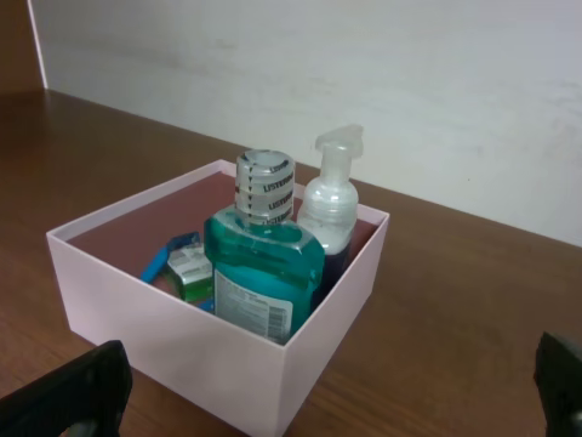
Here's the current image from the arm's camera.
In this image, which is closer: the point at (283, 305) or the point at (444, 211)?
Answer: point at (283, 305)
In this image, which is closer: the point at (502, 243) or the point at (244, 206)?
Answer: point at (244, 206)
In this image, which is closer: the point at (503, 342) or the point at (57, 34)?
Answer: point at (503, 342)
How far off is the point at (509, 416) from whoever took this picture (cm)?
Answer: 28.3
